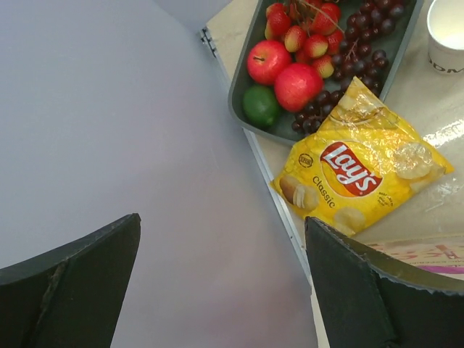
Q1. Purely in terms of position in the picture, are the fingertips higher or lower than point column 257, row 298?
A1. higher

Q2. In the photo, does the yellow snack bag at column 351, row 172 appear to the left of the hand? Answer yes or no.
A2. no

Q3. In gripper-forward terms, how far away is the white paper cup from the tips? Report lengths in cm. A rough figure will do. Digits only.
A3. 30

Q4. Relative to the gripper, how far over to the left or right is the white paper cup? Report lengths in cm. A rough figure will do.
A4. 27 right

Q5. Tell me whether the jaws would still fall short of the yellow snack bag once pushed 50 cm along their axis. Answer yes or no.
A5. no

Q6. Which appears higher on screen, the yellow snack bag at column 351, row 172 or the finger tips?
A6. the yellow snack bag at column 351, row 172

